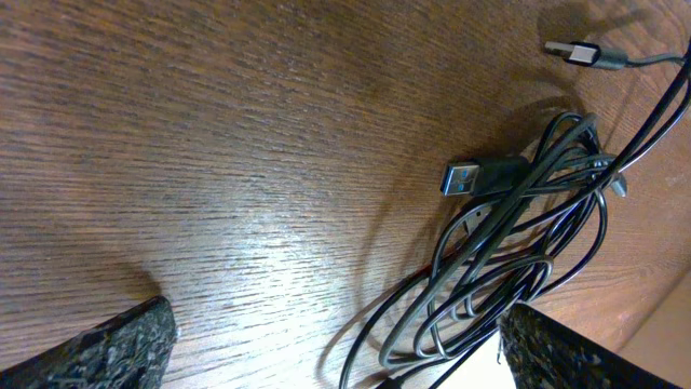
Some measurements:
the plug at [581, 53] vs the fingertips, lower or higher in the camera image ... Higher
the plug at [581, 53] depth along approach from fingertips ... 7.7 centimeters
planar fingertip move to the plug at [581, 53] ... Right by 9.3 centimeters / up by 6.2 centimeters
